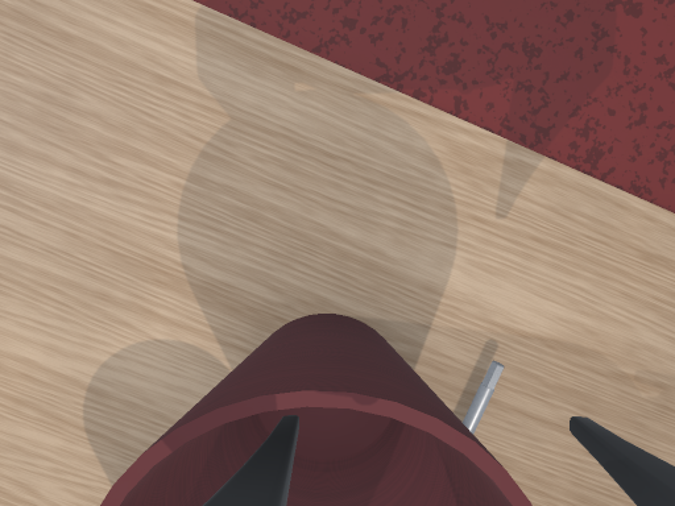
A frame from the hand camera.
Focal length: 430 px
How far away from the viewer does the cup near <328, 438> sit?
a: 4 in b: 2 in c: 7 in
c
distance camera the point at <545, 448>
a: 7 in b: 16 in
a
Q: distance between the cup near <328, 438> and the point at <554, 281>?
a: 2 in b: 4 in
b
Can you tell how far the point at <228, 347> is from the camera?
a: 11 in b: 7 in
b
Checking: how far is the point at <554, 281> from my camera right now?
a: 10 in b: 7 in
b
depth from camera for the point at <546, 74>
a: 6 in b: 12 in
a
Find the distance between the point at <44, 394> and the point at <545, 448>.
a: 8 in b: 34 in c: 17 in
a
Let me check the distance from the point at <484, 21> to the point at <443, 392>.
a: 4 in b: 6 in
b
